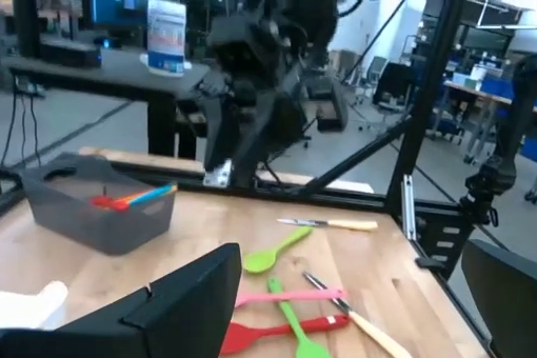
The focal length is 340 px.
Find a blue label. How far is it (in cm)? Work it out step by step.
Location: (166, 61)
Edges: (148, 60), (183, 65)
Apparent size = sqrt((183 - 148)^2 + (65 - 60)^2) = 35 px
Real size ≈ 10.4 cm
Depth = focal length * real size / apparent size = 340 * 10.4 / 35 = 101.0 cm
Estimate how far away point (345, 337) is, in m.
0.443
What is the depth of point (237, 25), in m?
0.297
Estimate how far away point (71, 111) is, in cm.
339.7
